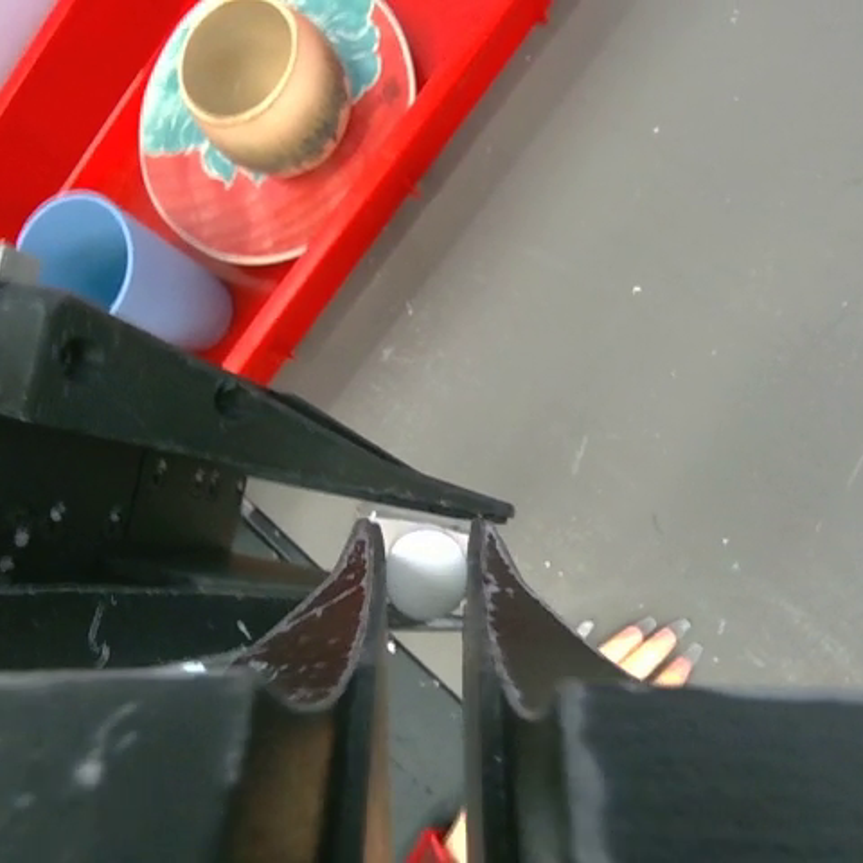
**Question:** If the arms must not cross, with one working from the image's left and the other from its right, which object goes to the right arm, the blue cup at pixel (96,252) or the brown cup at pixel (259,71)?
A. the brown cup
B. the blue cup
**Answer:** A

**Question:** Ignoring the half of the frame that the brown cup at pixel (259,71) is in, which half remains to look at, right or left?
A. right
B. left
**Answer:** A

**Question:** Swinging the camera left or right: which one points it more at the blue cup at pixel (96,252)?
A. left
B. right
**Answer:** A

